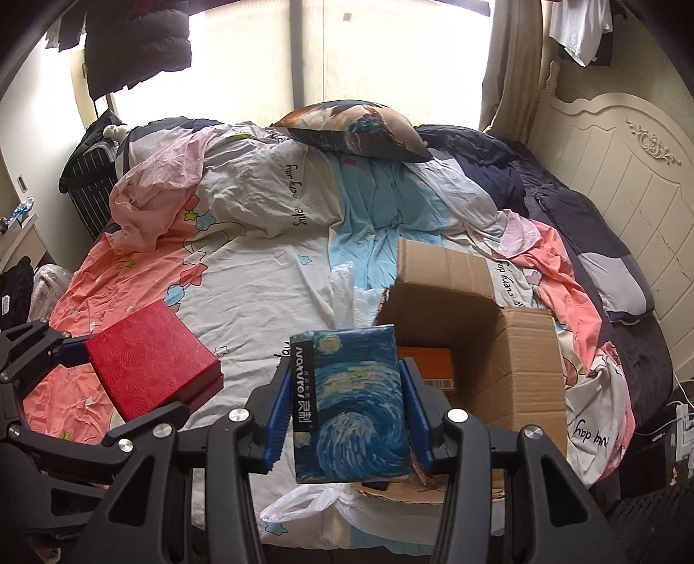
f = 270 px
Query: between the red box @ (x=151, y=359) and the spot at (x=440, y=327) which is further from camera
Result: the spot at (x=440, y=327)
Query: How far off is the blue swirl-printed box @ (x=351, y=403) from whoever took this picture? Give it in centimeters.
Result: about 9.5 cm
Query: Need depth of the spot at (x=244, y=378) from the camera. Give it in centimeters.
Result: about 40.7 cm
